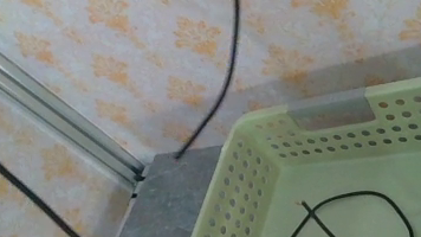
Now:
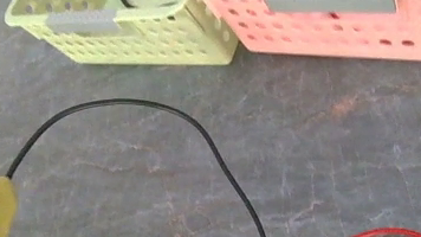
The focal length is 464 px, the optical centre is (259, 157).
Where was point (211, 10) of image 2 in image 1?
out of view
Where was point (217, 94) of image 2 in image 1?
out of view
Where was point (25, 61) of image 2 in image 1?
out of view
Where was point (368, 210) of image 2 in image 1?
out of view
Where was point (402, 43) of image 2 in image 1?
out of view
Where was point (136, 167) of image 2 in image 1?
out of view
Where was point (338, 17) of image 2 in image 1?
out of view
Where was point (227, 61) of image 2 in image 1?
out of view
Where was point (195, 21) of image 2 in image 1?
out of view
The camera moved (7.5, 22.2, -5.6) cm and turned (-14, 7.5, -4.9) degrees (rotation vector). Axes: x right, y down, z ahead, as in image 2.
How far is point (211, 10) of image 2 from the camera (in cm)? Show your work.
Match in image 1: out of view, so can't triangulate
Estimated depth ≈ 33.3 cm
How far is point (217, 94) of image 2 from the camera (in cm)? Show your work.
Match in image 1: out of view, so can't triangulate
Estimated depth ≈ 38.1 cm
